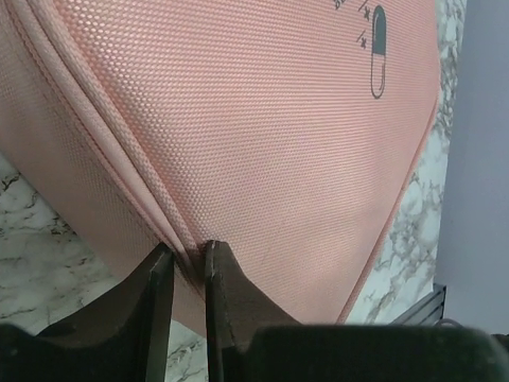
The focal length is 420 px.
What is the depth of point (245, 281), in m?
0.10
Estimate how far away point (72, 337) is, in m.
0.07
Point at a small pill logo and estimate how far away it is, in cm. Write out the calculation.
Location: (379, 38)
Edge pixels: (379, 5), (379, 98)
Size in the image = 98 − 5 = 93 px
Actual size ≈ 4.2 cm
Depth = focal length × actual size ÷ size in the image = 420 × 4.2 ÷ 93 = 19.0 cm
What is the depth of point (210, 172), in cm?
13.6
